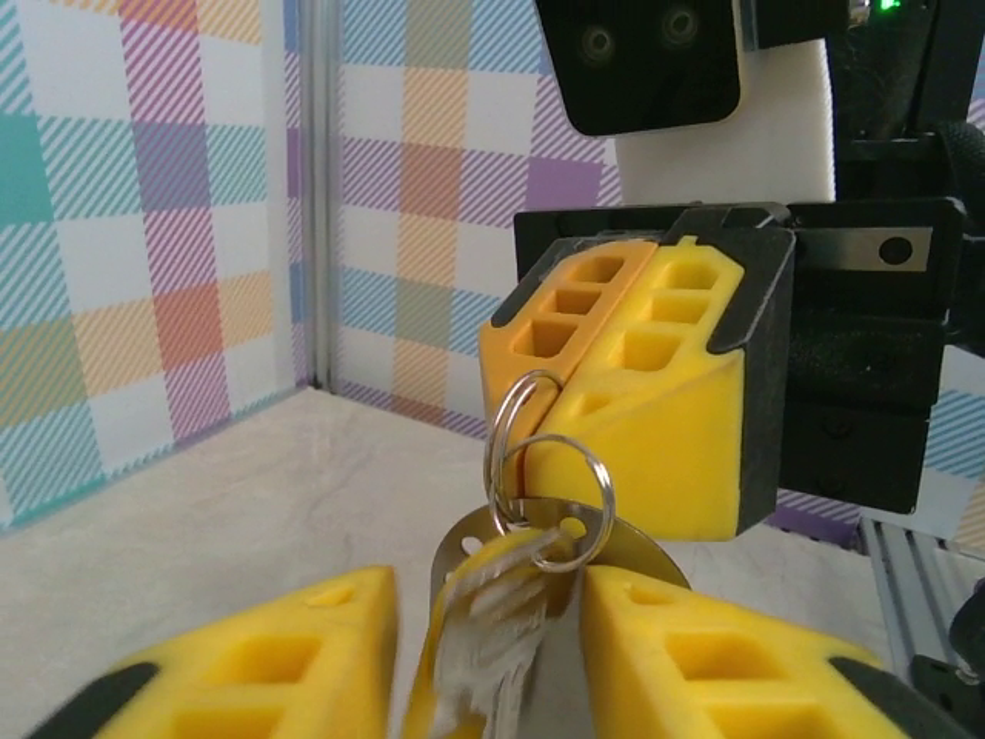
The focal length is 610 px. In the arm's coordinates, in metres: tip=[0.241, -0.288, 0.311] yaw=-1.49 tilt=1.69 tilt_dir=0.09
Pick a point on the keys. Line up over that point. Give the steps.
Keys: at (493, 655)
Spot straight below the gripper: (488, 600)
Error right in the image ~ 0.001 m
Error up in the image ~ -0.005 m
Image right, in the arm's axes = (cos(yaw), sin(yaw)) = (cos(-1.49), sin(-1.49)) = (0.081, -0.997)
Image up, in the arm's axes = (-sin(yaw), cos(yaw)) = (0.997, 0.081)
Move = error right * image right + error up * image up = 0.001 * (0.081, -0.997) + (-0.005) * (0.997, 0.081) = (-0.005, -0.001) m
Target = tip + move = (0.241, -0.288) + (-0.005, -0.001) = (0.236, -0.289) m
Length of the move = sqrt((-0.005)**2 + (-0.001)**2) = 0.005 m
Already lined up (within 0.02 m)? 0.005 < 0.02, so yes
